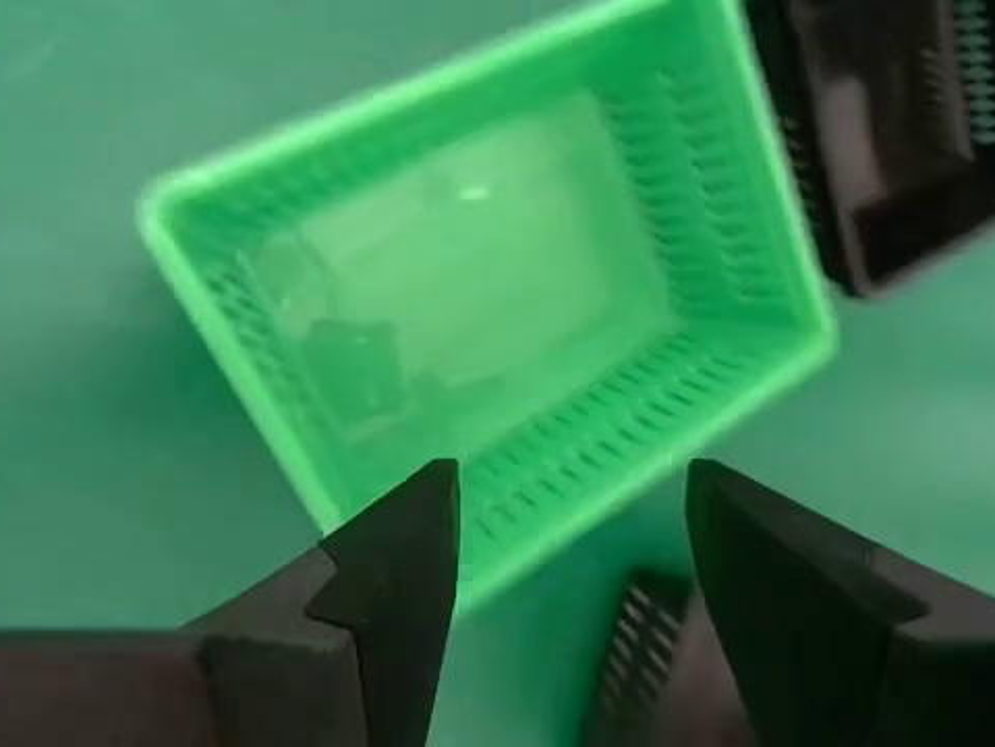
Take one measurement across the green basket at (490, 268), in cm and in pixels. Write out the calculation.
Real size ≈ 11.2 cm
Edge pixels: (423, 75), (605, 517)
Apparent size = √((605 - 423)² + (517 - 75)²) = 478 px
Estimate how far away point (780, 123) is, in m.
0.222
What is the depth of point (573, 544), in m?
0.252
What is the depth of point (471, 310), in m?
0.217
